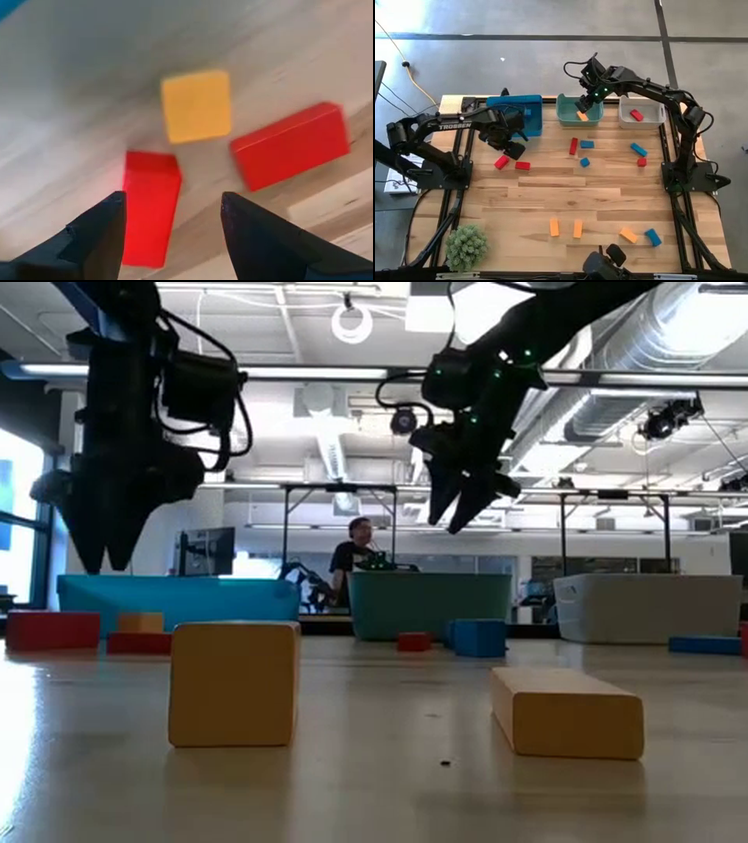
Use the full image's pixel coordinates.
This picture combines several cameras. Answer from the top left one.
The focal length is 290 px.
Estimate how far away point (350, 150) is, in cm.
17.5
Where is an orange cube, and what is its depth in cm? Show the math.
Position in the image: (197, 105)
Endpoints: (162, 111), (231, 100)
Size in the image = √((231 − 162)² + (111 − 100)²) = 70 px
Real size ≈ 3.1 cm
Depth = focal length × real size ÷ size in the image = 290 × 3.1 ÷ 70 = 12.8 cm
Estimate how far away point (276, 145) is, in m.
0.16
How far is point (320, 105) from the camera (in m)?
0.16
